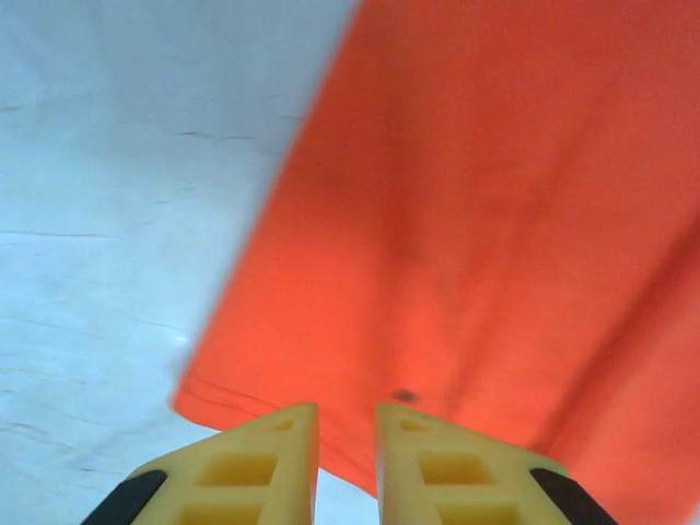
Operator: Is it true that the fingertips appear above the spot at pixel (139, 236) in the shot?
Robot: No
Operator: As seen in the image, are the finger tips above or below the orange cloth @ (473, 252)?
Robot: Below
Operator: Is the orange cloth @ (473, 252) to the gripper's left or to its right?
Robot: Right
